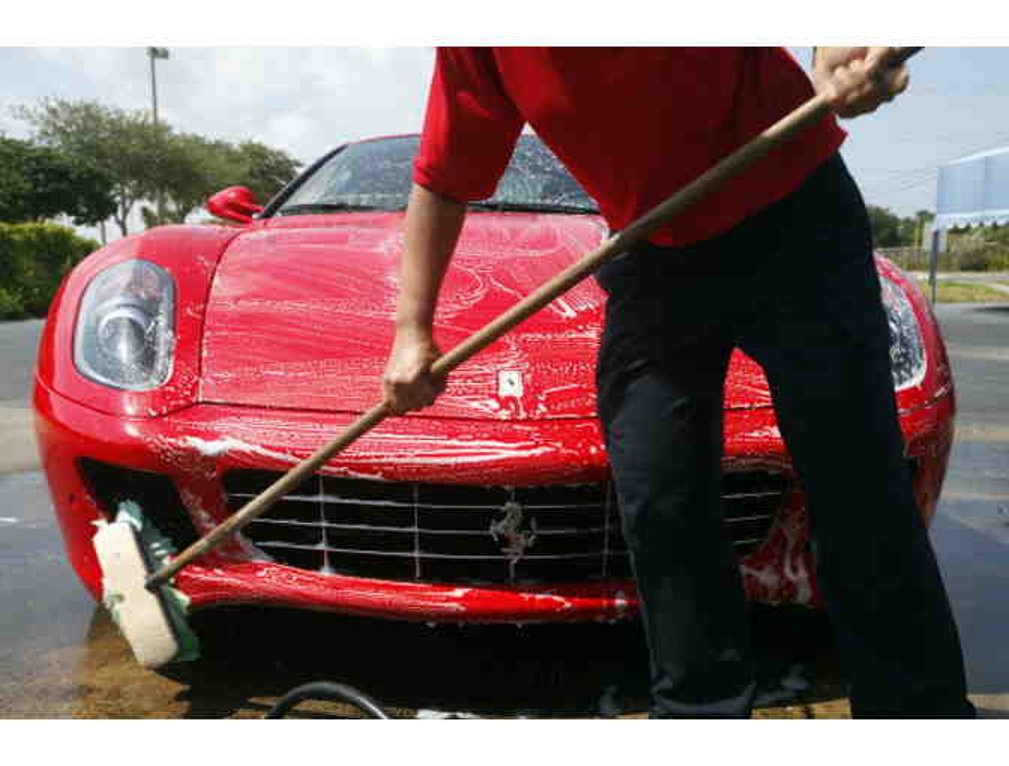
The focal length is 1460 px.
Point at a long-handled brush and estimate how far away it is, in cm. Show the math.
Position in the image: (125, 535)
Opposite edges: (119, 613), (918, 48)
Apparent span = √((918 - 119)² + (613 - 48)²) = 979 px
Actual span ≈ 194.6 cm
Distance = focal length × actual span / apparent span = 1460 × 194.6 / 979 = 290.2 cm
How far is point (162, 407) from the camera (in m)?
2.989
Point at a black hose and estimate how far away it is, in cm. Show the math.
Position in the image: (326, 694)
Opposite edges: (281, 697), (385, 712)
Apparent span = √((385 - 281)² + (712 - 697)²) = 105 px
Actual span ≈ 19.9 cm
Distance = focal length × actual span / apparent span = 1460 × 19.9 / 105 = 276.7 cm
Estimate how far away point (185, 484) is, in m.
2.927
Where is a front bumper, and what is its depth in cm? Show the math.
Position in the image: (410, 460)
Opposite edges: (50, 482), (928, 512)
Apparent span = √((928 - 50)² + (512 - 482)²) = 879 px
Actual span ≈ 176.0 cm
Distance = focal length × actual span / apparent span = 1460 × 176.0 / 879 = 292.3 cm
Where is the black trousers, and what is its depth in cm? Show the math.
Position in the image: (823, 431)
Opposite edges: (728, 233), (855, 715)
Apparent span = √((855 - 728)² + (715 - 233)²) = 498 px
Actual span ≈ 78.2 cm
Distance = focal length × actual span / apparent span = 1460 × 78.2 / 498 = 229.3 cm
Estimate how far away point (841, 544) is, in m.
2.274
